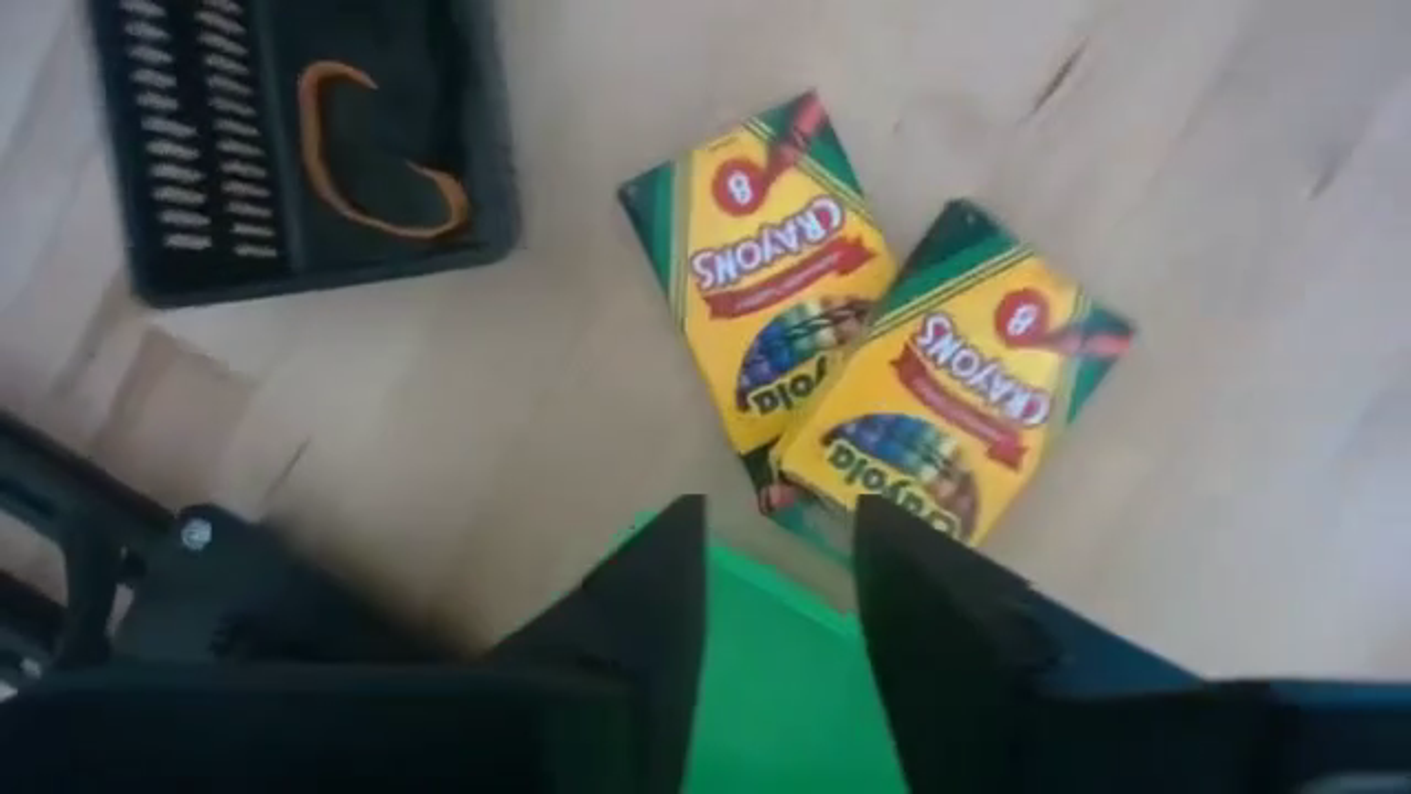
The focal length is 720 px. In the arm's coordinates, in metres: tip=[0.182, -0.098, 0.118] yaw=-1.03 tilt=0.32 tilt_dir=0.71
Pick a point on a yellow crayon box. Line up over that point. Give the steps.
Yellow crayon box: at (986, 351)
Where the gripper would land: (765, 452)
Offset right in the picture ≈ 0.067 m
Offset up in the picture ≈ 0.032 m
Picture right, in the arm's axes = (cos(yaw), sin(yaw)) = (cos(-1.03), sin(-1.03)) = (0.515, -0.857)
Picture up, in the arm's axes = (-sin(yaw), cos(yaw)) = (0.857, 0.515)
Move = offset right × picture right + offset up × picture up = 0.067 × (0.515, -0.857) + 0.032 × (0.857, 0.515) = (0.062, -0.041) m
Target = tip + move = (0.182, -0.098) + (0.062, -0.041) = (0.244, -0.139) m
Distance to move = √(0.062² + (-0.041)²) = 0.074 m
Lined up already (within 0.02 m)? 0.074 ≥ 0.02, so no
